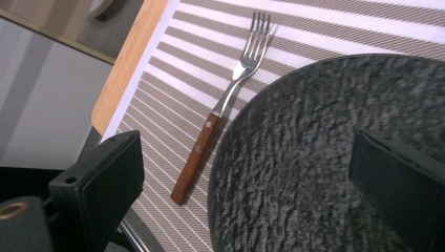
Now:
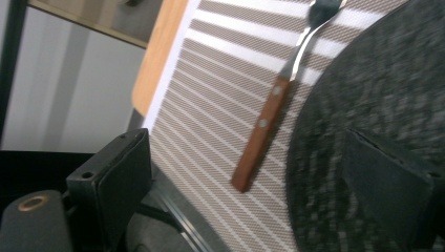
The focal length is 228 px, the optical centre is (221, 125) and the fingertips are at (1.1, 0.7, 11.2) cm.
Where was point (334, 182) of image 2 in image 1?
[241, 195]
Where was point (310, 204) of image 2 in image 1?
[224, 213]
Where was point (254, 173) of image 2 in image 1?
[190, 189]
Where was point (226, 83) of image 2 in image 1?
[174, 113]
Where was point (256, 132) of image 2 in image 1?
[192, 156]
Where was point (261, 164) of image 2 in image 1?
[197, 181]
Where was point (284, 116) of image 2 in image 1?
[216, 143]
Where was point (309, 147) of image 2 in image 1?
[226, 168]
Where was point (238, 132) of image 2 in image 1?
[180, 155]
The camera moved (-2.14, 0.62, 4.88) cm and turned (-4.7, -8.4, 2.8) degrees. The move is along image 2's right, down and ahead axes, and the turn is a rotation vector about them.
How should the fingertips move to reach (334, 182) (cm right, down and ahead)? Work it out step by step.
In image 1: (241, 195)
Lens distortion: small
Corrected for the turn = (241, 195) rotated by (4.7, 8.4, -2.8) degrees = (278, 175)
Parallax in x = 278 - 334 = -56 px
Pixels from centre = 278 - 221 = 57 px
Depth = (focal length * move right - pixels from centre * move ahead) / parallax = (228 * (-2.14) - 57 * 4.88) / (-56) = (-487.92 - 278.16) / (-56) = -766.08 / (-56) = 13.7 cm
Right of the camera = (x - centre x) * depth / focal length = (334 - 221) * 13.7 / 228 = 6.8 cm
Down from the camera = (y - centre y) * depth / focal length = (182 - 125) * 13.7 / 228 = 3.4 cm
Offset = (right, down, depth) - fingertips = (6.8, 3.4, 13.7) - (1.1, 0.7, 11.2) = (5.7, 2.7, 2.5) cm
Between the fingers? no
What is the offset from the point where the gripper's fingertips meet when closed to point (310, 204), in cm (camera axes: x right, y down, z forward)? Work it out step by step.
In image 1: (224, 213)
Lens distortion: small
Corrected for the turn = (224, 213) rotated by (4.7, 8.4, -2.8) degrees = (261, 192)
Parallax in x = 261 - 310 = -49 px
Pixels from centre = 261 - 221 = 40 px
Depth = (focal length * move right - pixels from centre * move ahead) / parallax = (228 * (-2.14) - 40 * 4.88) / (-49) = (-487.92 - 195.2) / (-49) = -683.12 / (-49) = 13.9 cm
Right of the camera = (x - centre x) * depth / focal length = (310 - 221) * 13.9 / 228 = 5.4 cm
Down from the camera = (y - centre y) * depth / focal length = (204 - 125) * 13.9 / 228 = 4.8 cm
Offset = (right, down, depth) - fingertips = (5.4, 4.8, 13.9) - (1.1, 0.7, 11.2) = (4.3, 4.1, 2.7) cm
Between the fingers? no
